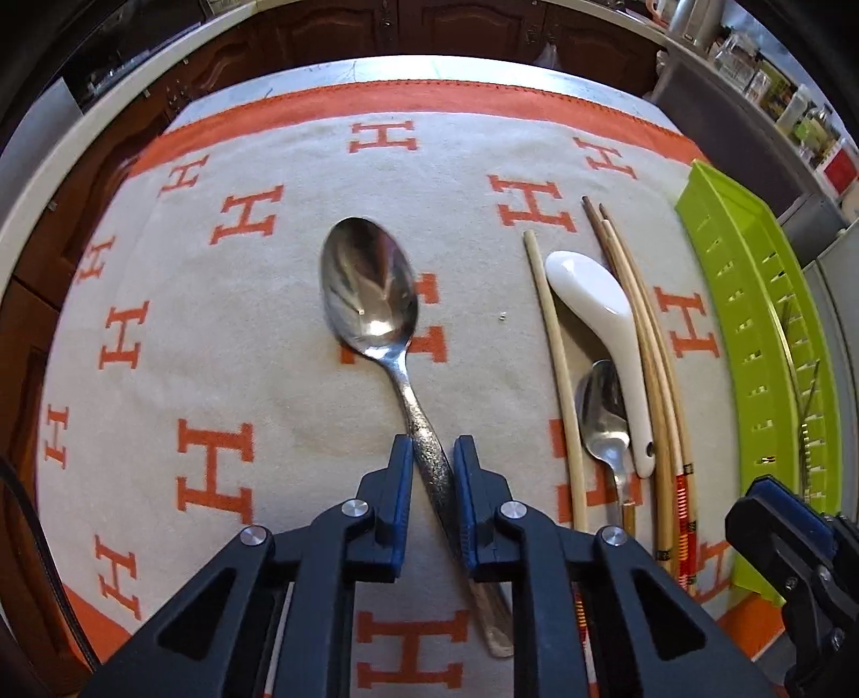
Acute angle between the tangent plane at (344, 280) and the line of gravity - 72 degrees
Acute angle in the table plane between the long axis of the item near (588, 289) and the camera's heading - 28 degrees
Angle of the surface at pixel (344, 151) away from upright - 90 degrees
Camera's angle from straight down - 21 degrees
